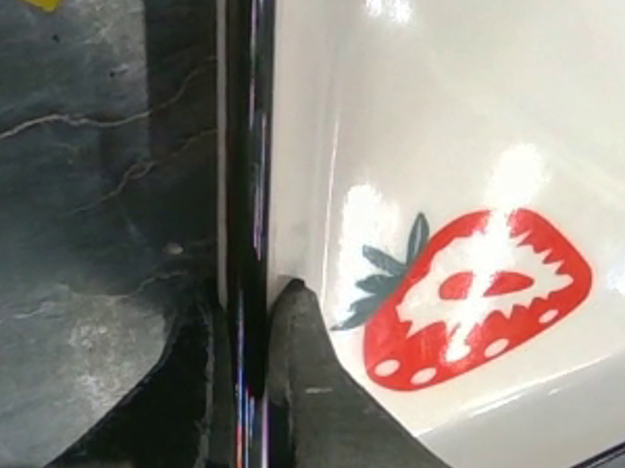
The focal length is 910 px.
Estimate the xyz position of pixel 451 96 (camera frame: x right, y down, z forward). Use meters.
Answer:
(0.022, -0.023, 0.149)

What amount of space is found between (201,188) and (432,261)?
53 millimetres

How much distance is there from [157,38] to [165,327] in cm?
5.3

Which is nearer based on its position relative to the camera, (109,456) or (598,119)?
(109,456)

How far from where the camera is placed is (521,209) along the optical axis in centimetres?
17.5

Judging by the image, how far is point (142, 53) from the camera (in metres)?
0.118

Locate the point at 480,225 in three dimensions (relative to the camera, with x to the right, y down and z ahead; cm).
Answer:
(3.1, -0.2, 17.2)

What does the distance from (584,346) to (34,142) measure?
148 mm

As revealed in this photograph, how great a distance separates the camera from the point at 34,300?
0.133 m

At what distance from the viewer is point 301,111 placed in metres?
0.135

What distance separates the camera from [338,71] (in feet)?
0.439

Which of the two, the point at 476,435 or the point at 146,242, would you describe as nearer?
the point at 146,242

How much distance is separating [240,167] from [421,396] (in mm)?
82

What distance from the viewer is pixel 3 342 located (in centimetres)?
13.5

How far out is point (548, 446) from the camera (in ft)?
0.775

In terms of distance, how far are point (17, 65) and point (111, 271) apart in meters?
0.039

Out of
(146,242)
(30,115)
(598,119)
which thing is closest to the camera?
(30,115)

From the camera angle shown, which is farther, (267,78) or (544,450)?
(544,450)

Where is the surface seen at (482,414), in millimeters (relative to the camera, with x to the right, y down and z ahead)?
(39, 42, 213)

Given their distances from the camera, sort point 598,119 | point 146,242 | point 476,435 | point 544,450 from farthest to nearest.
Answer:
point 544,450
point 476,435
point 598,119
point 146,242

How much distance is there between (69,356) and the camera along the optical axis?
5.67 inches

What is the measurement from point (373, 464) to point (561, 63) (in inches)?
3.89

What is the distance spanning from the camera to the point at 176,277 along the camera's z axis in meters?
0.145
